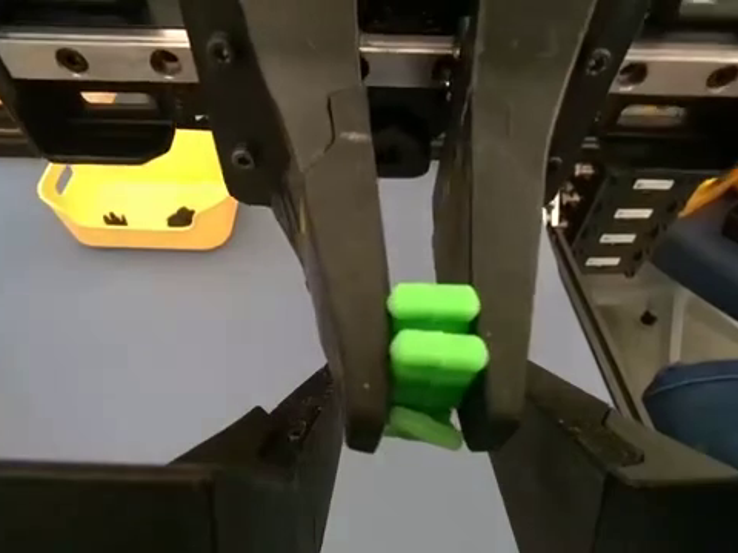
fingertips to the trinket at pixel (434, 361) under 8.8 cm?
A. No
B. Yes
B
